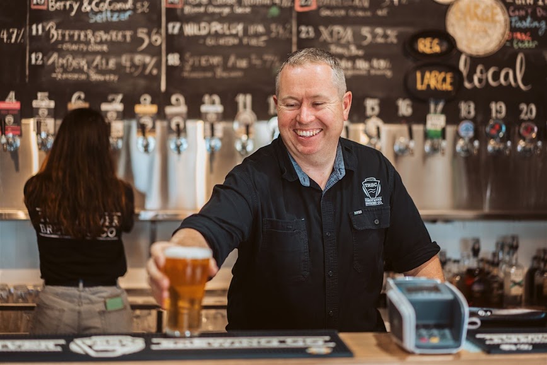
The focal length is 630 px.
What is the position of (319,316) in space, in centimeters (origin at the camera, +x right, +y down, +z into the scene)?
(15, 43, 204)

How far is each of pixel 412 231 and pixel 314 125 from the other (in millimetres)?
523

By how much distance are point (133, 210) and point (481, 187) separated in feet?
6.68

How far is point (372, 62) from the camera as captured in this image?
3602 mm

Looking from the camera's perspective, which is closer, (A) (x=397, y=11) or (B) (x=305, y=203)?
(B) (x=305, y=203)

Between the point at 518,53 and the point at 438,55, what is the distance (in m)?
0.49

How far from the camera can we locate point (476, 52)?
3645 millimetres

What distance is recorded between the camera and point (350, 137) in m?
3.61

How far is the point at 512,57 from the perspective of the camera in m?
3.67

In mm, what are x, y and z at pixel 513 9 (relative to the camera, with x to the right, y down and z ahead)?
(1403, -1011, 3676)

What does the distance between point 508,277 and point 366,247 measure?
175 centimetres

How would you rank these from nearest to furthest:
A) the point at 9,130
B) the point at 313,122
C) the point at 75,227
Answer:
the point at 313,122, the point at 75,227, the point at 9,130

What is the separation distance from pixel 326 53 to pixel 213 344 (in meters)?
1.05

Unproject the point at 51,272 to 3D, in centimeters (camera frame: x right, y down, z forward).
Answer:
(-100, 41, 286)

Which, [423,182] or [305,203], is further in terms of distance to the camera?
[423,182]

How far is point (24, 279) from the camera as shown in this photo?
361 centimetres

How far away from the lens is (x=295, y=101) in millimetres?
2014

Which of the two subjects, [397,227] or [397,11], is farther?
[397,11]

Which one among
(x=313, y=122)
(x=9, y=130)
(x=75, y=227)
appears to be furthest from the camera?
(x=9, y=130)

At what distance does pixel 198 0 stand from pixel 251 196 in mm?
1886

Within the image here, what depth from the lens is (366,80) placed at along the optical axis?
3600mm

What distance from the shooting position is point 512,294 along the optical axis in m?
3.51

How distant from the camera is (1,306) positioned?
3359 mm
